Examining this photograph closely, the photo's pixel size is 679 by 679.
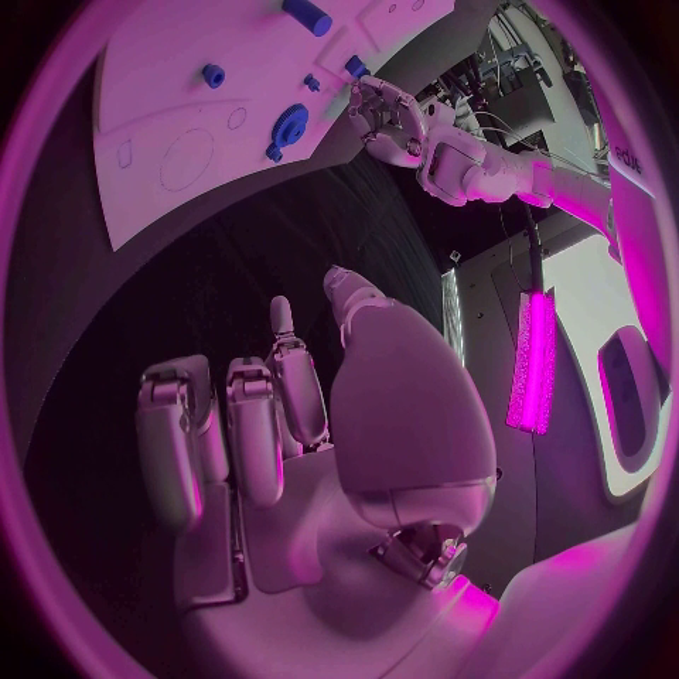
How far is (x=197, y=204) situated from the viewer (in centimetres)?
20.0

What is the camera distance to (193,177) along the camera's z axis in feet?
0.492

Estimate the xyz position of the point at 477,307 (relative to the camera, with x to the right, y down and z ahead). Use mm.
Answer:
(1719, -305, 1908)

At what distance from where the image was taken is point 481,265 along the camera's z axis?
216.4 centimetres

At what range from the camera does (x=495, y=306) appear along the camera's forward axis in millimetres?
1708

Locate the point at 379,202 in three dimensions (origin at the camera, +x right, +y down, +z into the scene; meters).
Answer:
(0.466, -1.121, 1.741)

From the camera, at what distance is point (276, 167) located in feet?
1.006

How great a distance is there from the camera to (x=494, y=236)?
2.088 metres

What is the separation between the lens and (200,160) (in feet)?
0.458

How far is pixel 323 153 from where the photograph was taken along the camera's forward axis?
41.7cm

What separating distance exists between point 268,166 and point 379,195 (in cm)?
191.2

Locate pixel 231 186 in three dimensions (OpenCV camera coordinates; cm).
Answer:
(-16.2, -19.4, 23.9)

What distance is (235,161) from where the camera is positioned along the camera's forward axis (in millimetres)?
192
